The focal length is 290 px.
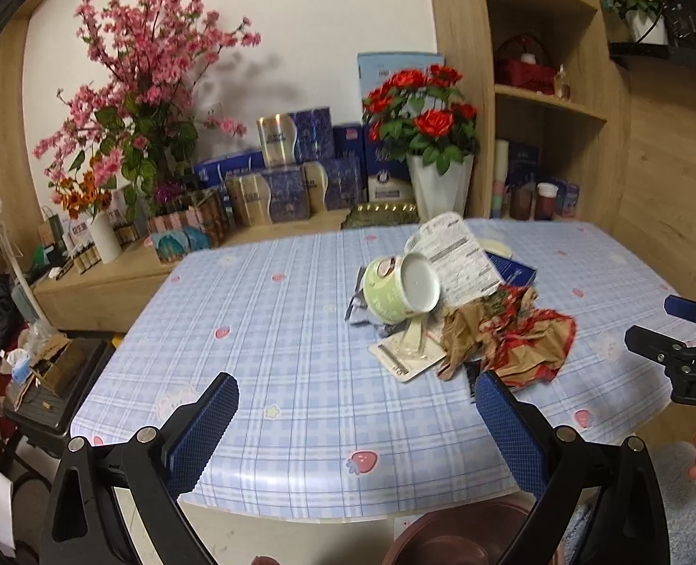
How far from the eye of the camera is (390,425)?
27.2cm

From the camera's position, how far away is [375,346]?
0.354 m

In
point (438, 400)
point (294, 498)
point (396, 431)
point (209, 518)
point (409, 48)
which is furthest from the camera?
point (409, 48)

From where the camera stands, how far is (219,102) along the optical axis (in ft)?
2.697

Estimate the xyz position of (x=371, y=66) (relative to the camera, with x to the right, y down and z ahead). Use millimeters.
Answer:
(67, -652, 703)

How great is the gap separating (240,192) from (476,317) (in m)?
0.771

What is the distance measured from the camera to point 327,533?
50.1cm

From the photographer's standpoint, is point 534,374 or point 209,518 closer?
point 534,374

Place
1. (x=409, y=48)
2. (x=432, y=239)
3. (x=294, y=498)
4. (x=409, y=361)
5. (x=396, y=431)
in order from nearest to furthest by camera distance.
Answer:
1. (x=294, y=498)
2. (x=396, y=431)
3. (x=409, y=361)
4. (x=432, y=239)
5. (x=409, y=48)

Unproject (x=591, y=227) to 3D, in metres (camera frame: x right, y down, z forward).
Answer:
(0.728, -0.169, 0.638)

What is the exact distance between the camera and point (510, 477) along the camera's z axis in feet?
0.673

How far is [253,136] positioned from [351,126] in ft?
1.185

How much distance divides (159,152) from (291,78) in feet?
1.680

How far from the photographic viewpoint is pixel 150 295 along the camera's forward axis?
779 mm

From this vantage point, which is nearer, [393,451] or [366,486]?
[366,486]

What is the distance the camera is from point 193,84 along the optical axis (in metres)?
0.765

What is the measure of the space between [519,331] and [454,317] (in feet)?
0.243

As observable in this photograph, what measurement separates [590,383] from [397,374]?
0.852 ft

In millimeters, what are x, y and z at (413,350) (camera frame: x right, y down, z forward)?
(75, 78, 324)

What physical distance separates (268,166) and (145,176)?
47.0 centimetres

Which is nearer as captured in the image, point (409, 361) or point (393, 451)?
point (393, 451)

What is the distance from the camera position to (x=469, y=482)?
0.211 meters

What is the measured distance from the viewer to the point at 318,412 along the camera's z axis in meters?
0.294
